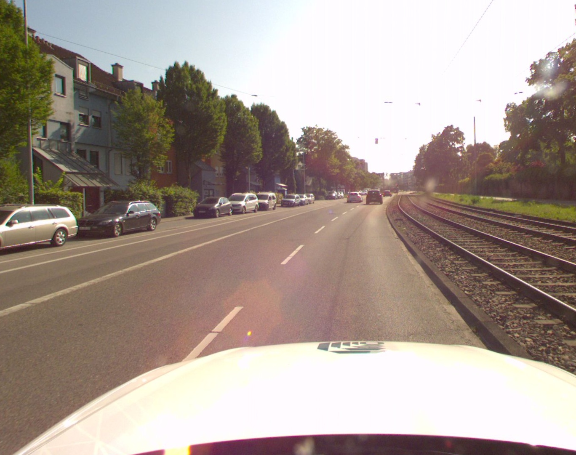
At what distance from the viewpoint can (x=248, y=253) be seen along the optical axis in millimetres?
10435

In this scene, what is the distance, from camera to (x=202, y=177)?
40489 millimetres

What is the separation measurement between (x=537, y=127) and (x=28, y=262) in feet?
137

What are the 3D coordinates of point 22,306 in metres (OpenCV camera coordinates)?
(-3.60, 1.04, 6.38)

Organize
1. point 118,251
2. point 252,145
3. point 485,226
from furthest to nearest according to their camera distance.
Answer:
point 252,145
point 485,226
point 118,251

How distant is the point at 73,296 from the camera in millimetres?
6671

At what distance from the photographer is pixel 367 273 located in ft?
24.2

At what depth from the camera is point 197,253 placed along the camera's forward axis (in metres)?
10.7

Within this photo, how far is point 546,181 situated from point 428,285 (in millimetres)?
33887

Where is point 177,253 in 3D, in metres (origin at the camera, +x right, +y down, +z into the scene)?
(-2.68, 0.59, 10.90)

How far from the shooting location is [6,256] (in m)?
13.9

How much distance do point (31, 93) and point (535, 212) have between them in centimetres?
2338

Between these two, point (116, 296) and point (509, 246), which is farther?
point (509, 246)

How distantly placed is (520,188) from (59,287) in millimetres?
43399

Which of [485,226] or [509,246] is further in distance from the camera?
[485,226]

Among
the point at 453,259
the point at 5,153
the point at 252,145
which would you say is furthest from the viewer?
the point at 252,145

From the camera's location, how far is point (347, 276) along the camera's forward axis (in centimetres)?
726

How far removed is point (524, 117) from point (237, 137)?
99.2 feet

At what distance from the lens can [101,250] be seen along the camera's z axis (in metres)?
13.5

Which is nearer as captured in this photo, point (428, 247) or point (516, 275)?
point (516, 275)

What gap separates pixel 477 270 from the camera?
7.23 meters

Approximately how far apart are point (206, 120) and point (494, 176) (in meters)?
36.4

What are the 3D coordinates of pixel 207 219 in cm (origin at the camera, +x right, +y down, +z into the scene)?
(-527, -63, 2907)
